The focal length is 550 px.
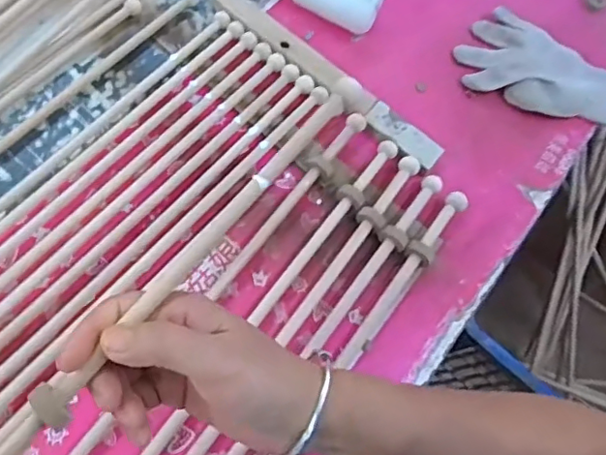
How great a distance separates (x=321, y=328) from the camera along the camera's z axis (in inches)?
19.14

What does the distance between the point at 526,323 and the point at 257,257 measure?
3.067 ft

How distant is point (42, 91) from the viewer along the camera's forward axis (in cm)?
50.0

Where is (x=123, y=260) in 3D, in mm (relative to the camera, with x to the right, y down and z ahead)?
(-157, 29, 462)

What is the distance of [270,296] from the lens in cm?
48.4

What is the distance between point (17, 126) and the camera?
0.481m

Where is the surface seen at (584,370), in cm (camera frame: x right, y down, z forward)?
(52.6, 26.6, 118.7)

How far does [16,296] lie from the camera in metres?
0.428

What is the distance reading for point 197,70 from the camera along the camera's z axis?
54.3 cm

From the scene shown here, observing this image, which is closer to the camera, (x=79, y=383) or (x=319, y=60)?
(x=79, y=383)

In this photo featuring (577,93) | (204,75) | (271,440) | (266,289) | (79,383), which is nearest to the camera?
(79,383)

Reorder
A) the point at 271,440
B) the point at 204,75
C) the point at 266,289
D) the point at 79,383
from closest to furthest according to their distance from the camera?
the point at 79,383, the point at 271,440, the point at 266,289, the point at 204,75

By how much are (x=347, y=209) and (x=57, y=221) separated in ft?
0.859

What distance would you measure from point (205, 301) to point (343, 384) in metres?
0.091

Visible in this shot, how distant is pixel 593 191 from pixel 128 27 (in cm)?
77.9

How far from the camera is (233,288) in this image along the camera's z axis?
1.571 ft

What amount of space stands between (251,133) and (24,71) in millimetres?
238

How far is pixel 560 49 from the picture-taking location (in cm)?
63.4

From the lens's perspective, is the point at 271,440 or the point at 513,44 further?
the point at 513,44

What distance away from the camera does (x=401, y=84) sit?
1.982ft

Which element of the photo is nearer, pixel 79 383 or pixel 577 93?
pixel 79 383

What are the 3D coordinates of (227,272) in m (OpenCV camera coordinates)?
(-0.069, 0.039, 0.482)

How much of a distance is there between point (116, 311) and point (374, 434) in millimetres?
157
